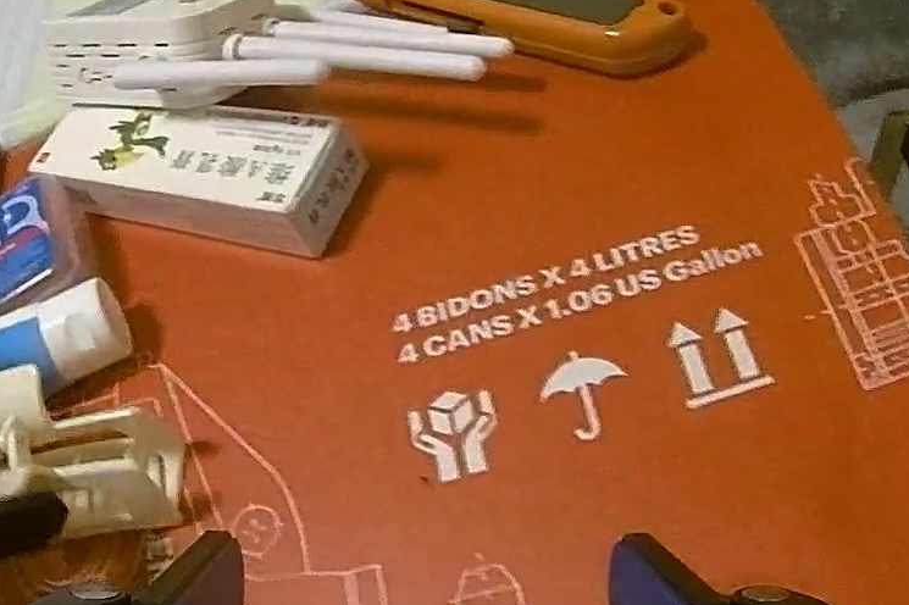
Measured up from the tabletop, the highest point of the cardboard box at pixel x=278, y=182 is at 2.5 centimetres.
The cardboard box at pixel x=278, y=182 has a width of 4.3 centimetres.
